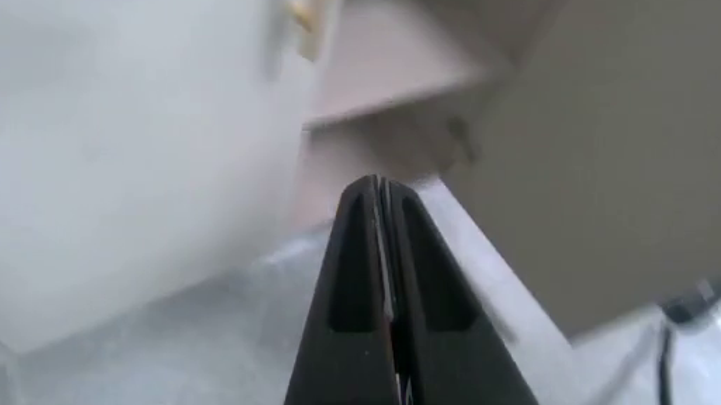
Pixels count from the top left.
(1) is the spot at column 211, row 229 more distant from the lens than the spot at column 359, row 56
Solution: no
(2) is the spot at column 655, row 207 more distant from the lens than the spot at column 193, row 73
Solution: yes
(3) is the spot at column 267, row 99 more distant from the lens than the spot at column 101, row 381
Solution: no
(4) Guess how far the spot at column 271, row 21 is from the lens. I need it in mm. Just the number.
Solution: 354
(5) Measure how far the spot at column 193, row 73 and the spot at column 271, row 21 are from each other. I need it in mm. Just the number.
Solution: 73
